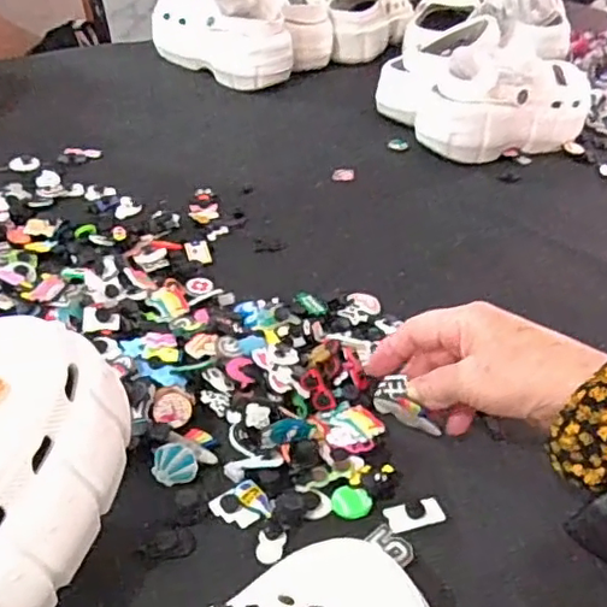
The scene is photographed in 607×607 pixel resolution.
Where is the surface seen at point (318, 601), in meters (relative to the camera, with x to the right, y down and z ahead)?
(0.006, 0.119, 0.268)

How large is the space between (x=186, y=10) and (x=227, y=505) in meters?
0.785

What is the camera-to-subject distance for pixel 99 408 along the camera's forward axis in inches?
12.40

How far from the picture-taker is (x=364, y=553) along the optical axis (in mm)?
296

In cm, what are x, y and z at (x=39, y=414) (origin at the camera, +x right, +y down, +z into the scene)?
(-11.3, 4.8, 28.5)

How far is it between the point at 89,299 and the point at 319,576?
1.034ft

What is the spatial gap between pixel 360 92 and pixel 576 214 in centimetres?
36.4

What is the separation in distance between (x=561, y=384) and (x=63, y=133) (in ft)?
2.055

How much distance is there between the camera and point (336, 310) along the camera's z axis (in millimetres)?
548

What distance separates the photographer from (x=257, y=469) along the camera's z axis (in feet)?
1.336

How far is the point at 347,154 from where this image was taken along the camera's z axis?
0.798 m

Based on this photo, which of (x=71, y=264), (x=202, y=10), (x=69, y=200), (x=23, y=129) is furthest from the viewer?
(x=202, y=10)

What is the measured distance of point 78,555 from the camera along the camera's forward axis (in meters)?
0.302

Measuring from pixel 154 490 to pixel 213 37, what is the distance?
2.345 ft

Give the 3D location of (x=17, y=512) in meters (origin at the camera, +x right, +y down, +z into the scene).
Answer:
(-0.117, 0.085, 0.270)

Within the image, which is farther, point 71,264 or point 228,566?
point 71,264

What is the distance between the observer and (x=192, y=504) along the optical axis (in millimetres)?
386

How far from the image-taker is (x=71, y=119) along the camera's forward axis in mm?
793

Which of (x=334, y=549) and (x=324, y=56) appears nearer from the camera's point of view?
(x=334, y=549)

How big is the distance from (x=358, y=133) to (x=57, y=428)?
2.092 feet

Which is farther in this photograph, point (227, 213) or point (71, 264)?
point (227, 213)

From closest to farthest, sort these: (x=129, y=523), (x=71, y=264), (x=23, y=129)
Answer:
(x=129, y=523) → (x=71, y=264) → (x=23, y=129)

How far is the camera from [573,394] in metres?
0.339
